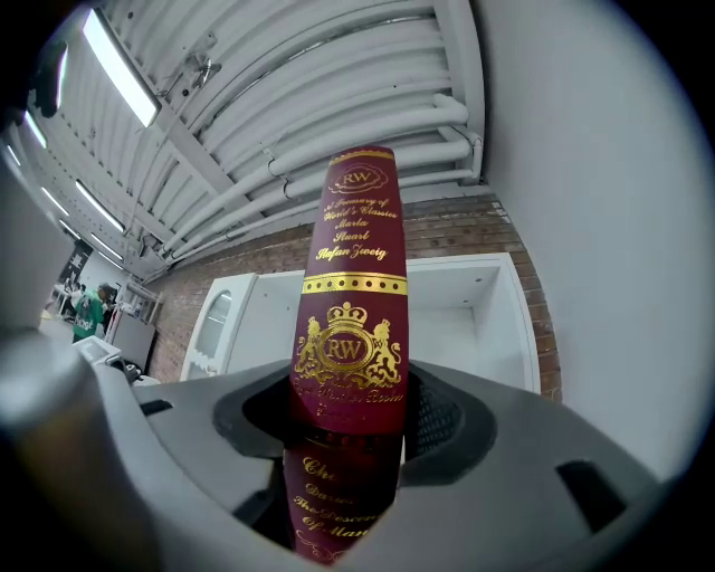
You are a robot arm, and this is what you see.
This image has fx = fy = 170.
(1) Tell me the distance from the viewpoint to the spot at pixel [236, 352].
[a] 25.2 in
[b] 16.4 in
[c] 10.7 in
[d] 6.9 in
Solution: b
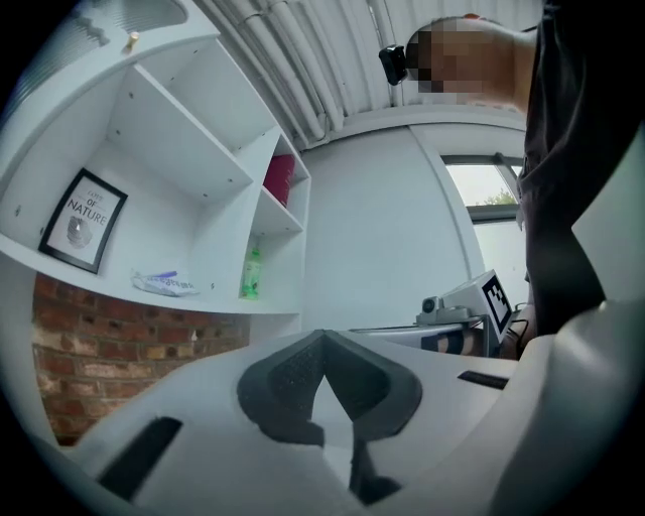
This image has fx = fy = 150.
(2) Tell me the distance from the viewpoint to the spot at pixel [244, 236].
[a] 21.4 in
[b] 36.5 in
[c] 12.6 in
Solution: c
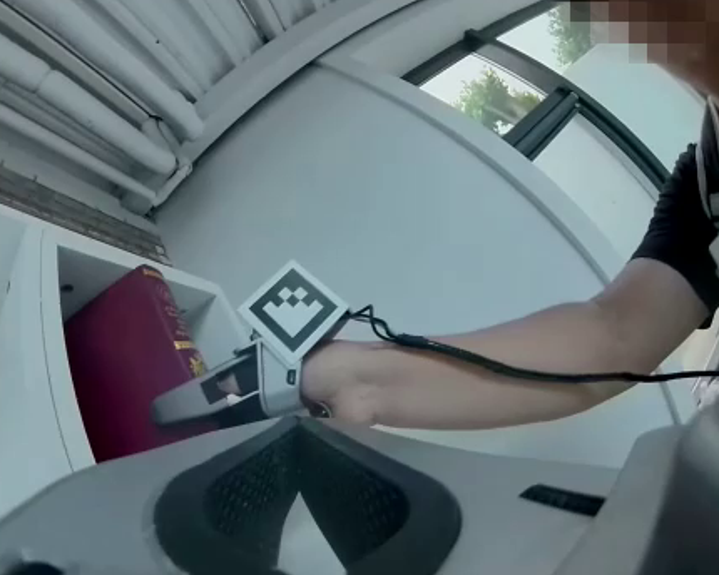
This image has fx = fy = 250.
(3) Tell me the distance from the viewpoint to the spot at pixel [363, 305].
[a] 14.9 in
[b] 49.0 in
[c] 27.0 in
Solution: c
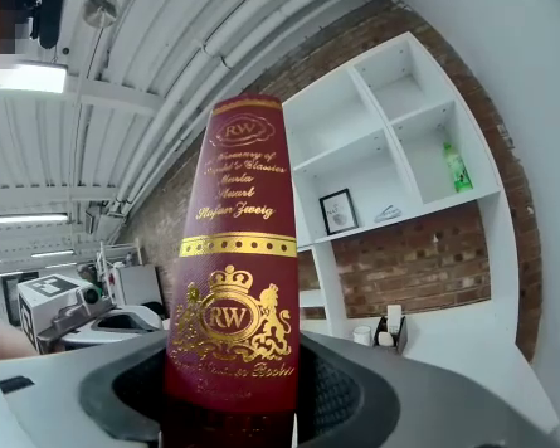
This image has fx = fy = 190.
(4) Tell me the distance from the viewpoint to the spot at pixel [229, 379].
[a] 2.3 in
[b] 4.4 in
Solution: a
